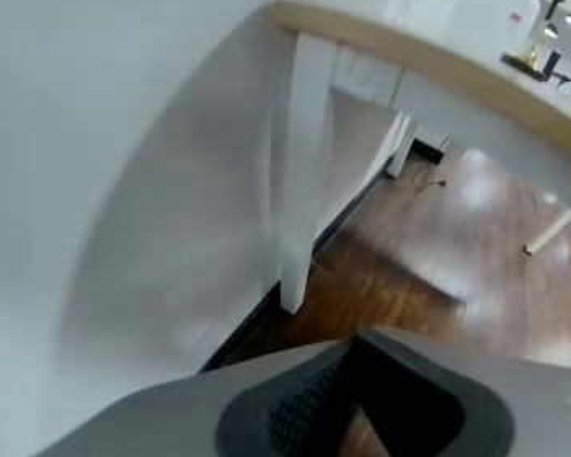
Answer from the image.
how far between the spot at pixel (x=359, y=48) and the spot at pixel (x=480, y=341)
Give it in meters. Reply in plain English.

0.992 meters

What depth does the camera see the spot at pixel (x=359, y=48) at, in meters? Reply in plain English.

0.184 meters from the camera.

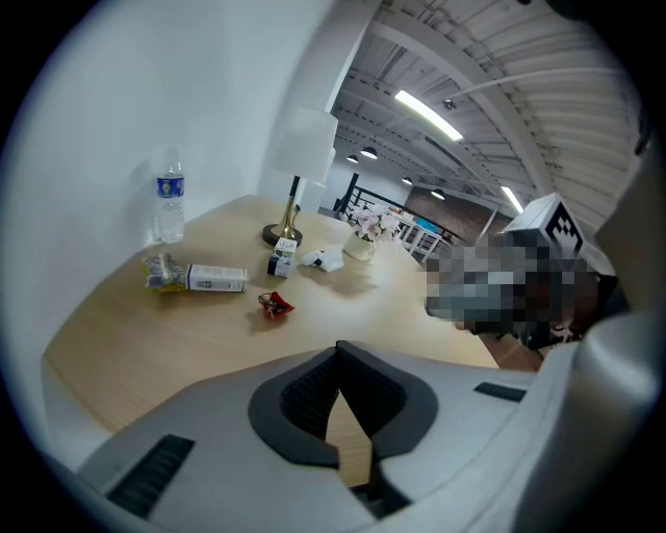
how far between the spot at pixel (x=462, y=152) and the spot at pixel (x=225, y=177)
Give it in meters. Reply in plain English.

4.990 meters

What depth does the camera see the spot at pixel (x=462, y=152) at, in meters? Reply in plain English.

2.821 meters from the camera.

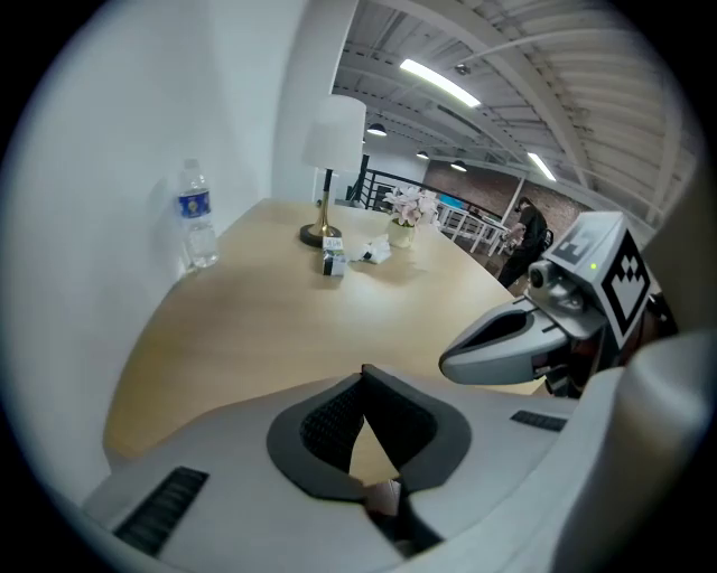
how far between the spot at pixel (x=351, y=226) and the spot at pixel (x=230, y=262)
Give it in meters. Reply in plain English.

0.447 meters

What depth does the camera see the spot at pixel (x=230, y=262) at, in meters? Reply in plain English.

0.330 meters from the camera.

